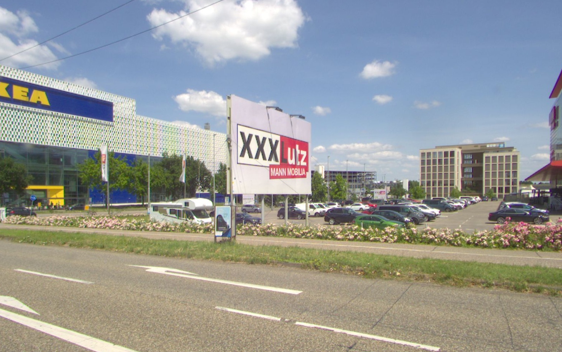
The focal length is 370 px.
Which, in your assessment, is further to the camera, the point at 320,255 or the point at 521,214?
the point at 521,214

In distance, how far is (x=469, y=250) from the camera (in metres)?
11.0

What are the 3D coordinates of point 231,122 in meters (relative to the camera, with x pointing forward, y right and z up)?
(16.62, -2.20, 2.26)

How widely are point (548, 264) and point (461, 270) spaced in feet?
8.11

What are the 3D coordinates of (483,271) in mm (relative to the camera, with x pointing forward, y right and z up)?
(7346, 3881, -1764)

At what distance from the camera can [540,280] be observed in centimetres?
662

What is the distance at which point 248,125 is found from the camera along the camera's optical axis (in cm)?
1763

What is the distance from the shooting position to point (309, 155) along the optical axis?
23250 millimetres

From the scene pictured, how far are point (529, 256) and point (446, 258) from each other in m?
2.22

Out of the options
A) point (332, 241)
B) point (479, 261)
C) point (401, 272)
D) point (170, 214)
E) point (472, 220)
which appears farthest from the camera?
point (472, 220)

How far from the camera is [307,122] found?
2302 cm

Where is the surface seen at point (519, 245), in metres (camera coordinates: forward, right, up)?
(11.00, 6.78, -1.91)

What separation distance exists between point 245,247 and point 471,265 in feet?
17.9

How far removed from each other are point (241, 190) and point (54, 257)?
844 centimetres

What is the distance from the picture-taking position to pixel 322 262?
27.7ft

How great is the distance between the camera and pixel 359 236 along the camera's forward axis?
526 inches

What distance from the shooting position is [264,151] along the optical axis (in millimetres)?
18732

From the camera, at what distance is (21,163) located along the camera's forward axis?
242 ft

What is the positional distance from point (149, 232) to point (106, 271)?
30.0 feet

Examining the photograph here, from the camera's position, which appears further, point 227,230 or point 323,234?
point 323,234

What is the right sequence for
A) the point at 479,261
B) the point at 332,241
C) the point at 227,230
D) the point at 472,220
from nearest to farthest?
the point at 479,261 < the point at 227,230 < the point at 332,241 < the point at 472,220

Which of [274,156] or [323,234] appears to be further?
[274,156]

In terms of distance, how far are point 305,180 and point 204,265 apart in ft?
46.6
